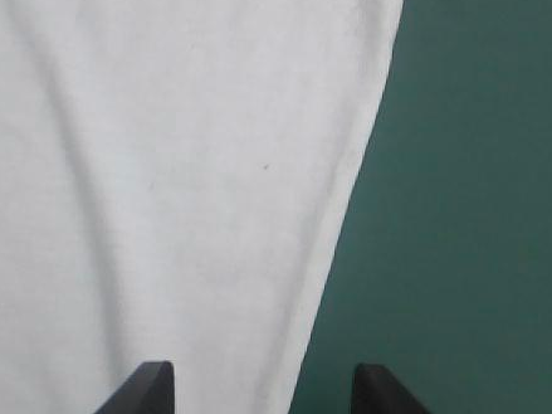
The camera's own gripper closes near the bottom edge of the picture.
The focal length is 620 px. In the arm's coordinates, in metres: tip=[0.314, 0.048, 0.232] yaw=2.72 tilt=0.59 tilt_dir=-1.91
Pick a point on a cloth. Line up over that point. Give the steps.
Cloth: at (107, 162)
Spot straight below the gripper: (274, 396)
Offset right in the picture ~ -0.079 m
Offset up in the picture ~ 0.104 m
Picture right, in the arm's axes = (cos(yaw), sin(yaw)) = (cos(2.72), sin(2.72)) = (-0.912, 0.409)
Picture up, in the arm's axes = (-sin(yaw), cos(yaw)) = (-0.409, -0.912)
Move = offset right * picture right + offset up * picture up = -0.079 * (-0.912, 0.409) + 0.104 * (-0.409, -0.912) = (0.030, -0.127) m
New position = tip + move = (0.314, 0.048) + (0.030, -0.127) = (0.344, -0.079) m
Distance to move = sqrt(0.030**2 + (-0.127)**2) = 0.130 m
Lined up before moving (within 0.02 m)? 0.130 >= 0.02, so no
